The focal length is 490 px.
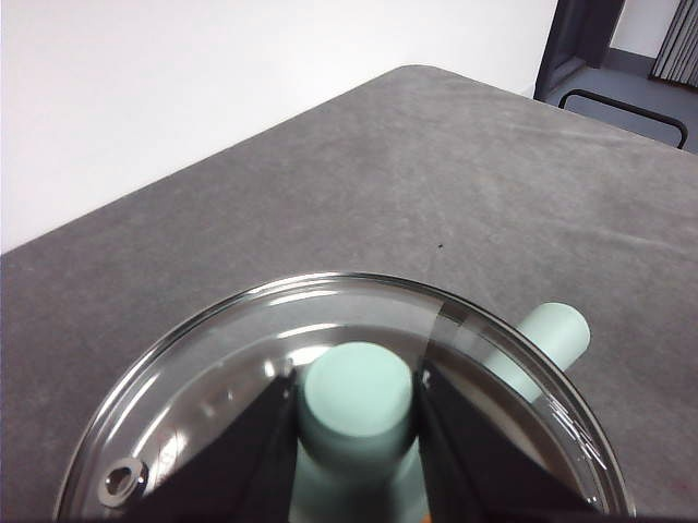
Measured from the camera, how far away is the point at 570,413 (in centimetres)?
16.5

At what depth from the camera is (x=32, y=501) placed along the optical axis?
0.29 m

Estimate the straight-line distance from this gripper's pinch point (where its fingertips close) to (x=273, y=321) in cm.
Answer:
7.5

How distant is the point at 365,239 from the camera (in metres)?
0.48

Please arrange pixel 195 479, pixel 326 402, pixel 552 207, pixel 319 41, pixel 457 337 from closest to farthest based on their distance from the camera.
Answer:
pixel 195 479 → pixel 326 402 → pixel 457 337 → pixel 552 207 → pixel 319 41

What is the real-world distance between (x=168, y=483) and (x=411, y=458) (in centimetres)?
6.6

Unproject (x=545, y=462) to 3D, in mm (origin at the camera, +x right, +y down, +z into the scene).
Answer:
(59, 63, 155)

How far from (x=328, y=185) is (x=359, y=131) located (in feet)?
0.42

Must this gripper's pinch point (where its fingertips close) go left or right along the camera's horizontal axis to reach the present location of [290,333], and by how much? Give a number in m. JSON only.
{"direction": "left", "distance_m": 0.027}

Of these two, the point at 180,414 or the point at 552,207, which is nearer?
the point at 180,414

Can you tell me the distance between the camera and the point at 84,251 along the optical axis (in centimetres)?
45.1

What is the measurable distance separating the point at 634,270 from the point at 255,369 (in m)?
0.41

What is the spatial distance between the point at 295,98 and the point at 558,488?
2.082ft

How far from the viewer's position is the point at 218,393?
6.72 inches

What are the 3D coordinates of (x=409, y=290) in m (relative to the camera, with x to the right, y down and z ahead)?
(0.021, 0.012, 0.201)

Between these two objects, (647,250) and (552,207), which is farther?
(552,207)

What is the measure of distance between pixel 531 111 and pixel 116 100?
52.7 cm

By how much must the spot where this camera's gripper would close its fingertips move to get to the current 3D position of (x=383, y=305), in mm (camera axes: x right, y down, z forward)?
(10, -12, 76)

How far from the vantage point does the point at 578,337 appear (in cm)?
25.3

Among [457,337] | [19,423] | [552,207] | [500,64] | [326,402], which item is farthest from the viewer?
[500,64]

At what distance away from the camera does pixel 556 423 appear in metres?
0.17

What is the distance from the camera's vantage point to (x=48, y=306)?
402 mm

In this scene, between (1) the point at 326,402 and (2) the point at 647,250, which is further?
(2) the point at 647,250

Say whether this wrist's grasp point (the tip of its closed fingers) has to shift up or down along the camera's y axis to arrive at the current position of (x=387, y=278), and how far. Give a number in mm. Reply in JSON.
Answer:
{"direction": "up", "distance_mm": 23}

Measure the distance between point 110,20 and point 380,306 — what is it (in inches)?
15.40

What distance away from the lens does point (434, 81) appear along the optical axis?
759 millimetres

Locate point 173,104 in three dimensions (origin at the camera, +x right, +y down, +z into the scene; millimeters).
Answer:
(-189, -163, 514)
